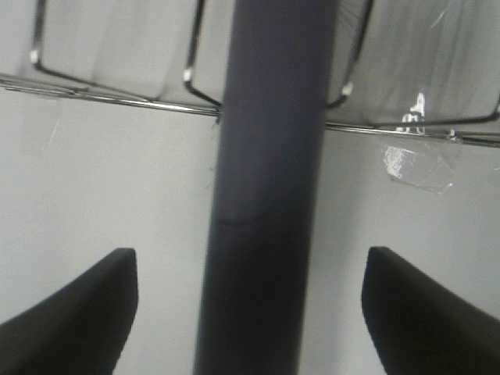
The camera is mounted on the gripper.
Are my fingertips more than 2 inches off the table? Yep
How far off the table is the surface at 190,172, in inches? About 0.0 inches
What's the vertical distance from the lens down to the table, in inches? About 8.0 inches
